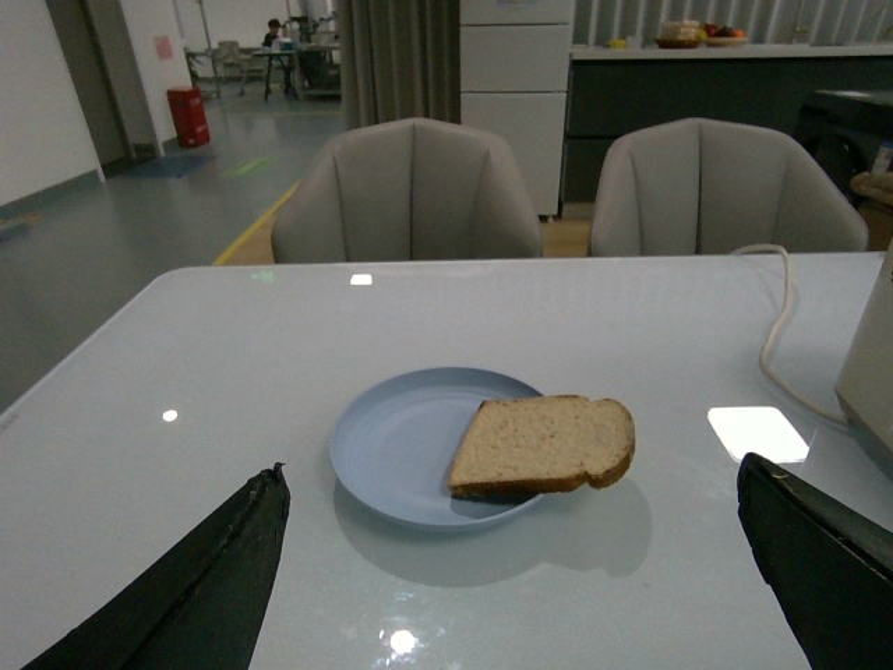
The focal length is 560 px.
claw tip to the pale blue plate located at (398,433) distance:
404 mm
